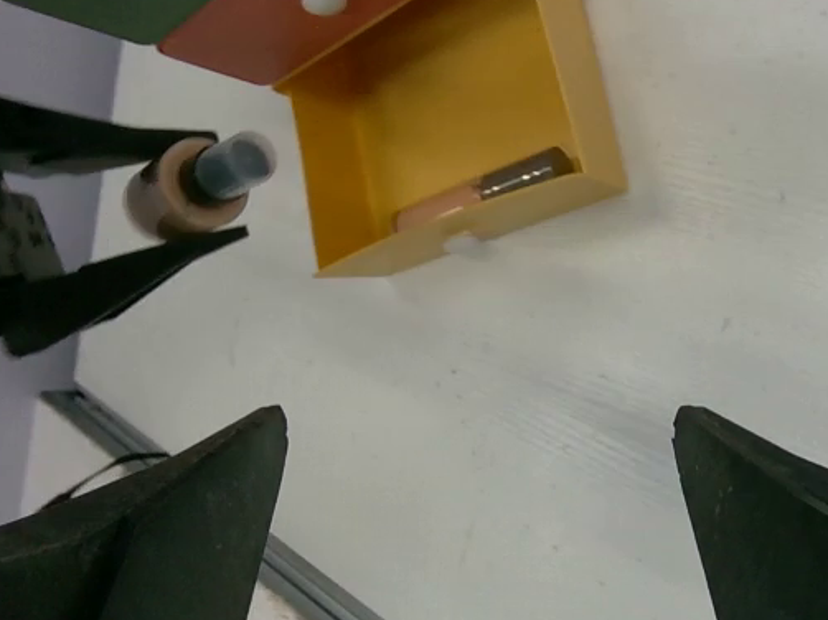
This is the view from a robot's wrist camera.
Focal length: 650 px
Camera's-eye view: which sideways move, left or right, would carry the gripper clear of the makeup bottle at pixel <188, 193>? Right
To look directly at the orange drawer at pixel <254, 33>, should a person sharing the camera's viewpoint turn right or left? Left
